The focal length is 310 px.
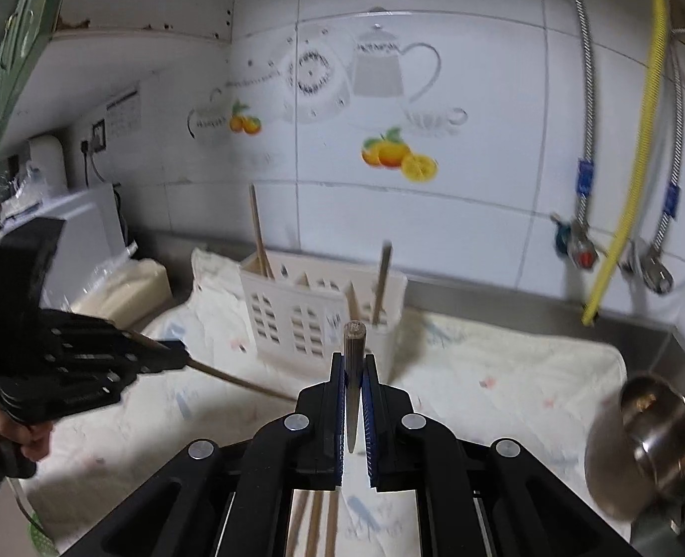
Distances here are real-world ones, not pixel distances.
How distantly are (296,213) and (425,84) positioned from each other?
0.863ft

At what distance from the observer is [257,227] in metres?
0.385

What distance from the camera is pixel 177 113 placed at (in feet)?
1.483

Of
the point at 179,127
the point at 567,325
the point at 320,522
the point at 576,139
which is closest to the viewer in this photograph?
the point at 320,522

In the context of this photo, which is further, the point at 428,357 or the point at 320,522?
the point at 428,357

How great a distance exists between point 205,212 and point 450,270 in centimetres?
43.8

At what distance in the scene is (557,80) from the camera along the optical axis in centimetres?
23.8

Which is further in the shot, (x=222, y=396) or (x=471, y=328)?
(x=471, y=328)

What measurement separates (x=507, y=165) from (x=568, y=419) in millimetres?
336

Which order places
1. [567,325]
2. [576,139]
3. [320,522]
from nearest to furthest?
[320,522] → [576,139] → [567,325]

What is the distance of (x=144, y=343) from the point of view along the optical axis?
0.189 metres

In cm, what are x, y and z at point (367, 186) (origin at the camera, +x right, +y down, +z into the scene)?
(3.3, -12.2, 39.7)

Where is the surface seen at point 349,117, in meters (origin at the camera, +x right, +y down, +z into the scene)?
(0.009, -0.211, 0.362)

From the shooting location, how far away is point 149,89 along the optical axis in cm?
44.9

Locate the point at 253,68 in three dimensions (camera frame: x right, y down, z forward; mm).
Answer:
(-135, -317, 371)

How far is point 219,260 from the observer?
0.493 metres

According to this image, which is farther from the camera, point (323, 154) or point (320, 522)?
point (323, 154)

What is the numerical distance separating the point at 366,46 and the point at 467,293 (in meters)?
0.350

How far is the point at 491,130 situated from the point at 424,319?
0.264 meters

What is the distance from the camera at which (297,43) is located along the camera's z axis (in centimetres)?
33.3

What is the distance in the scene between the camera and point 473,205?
35.4 centimetres

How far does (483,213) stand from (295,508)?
15.46 inches

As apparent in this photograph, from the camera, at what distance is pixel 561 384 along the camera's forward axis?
1.086ft
